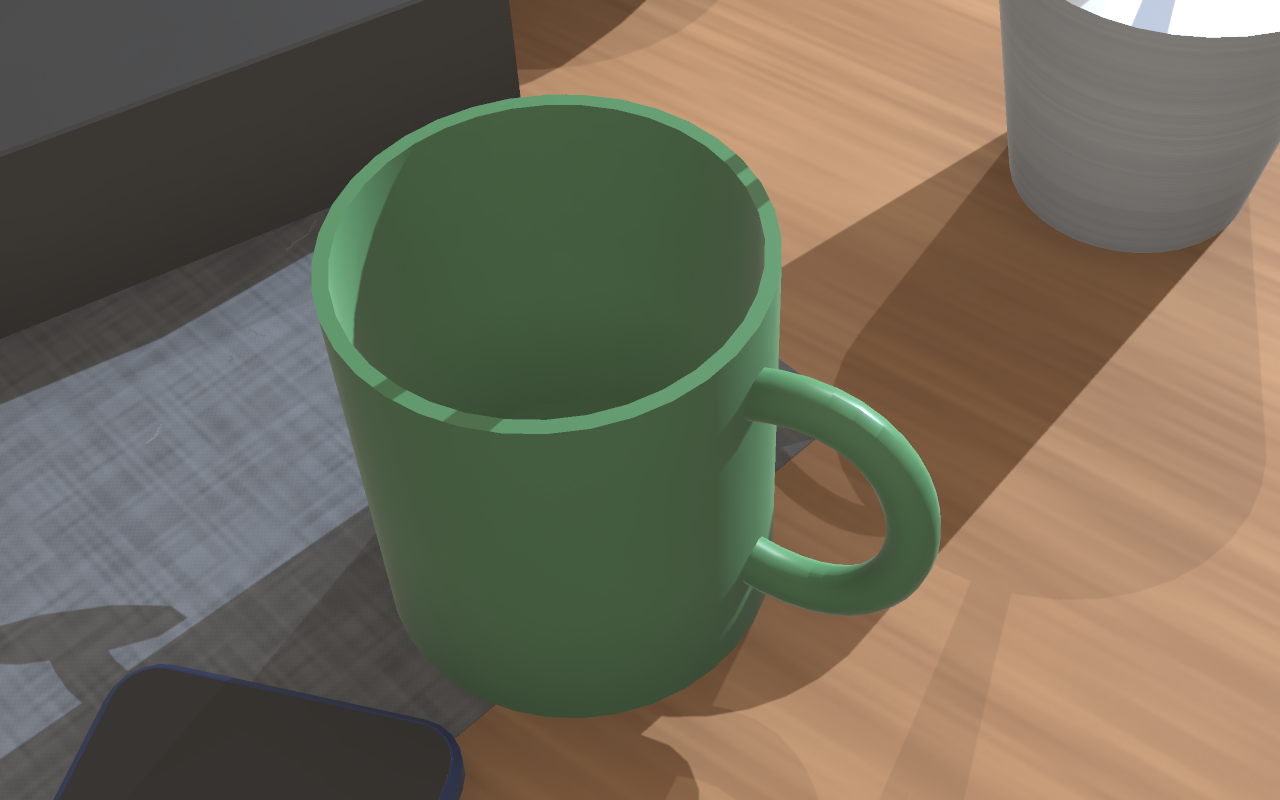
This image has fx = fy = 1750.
1. Measured from the camera, is the surface at (394, 762) farther than the surface at (1010, 7)? Return a boolean.
False
2. Which sits closer to the camera, the surface at (539, 312) or the surface at (846, 59), in this frame?
The surface at (539, 312).
3. I need to know which of the surface at (119, 266) and the surface at (408, 641) is farther from the camera.
The surface at (119, 266).
4. Can you measure the surface at (1010, 7) to the mug seen at (572, 318)? Round it.
12 cm.
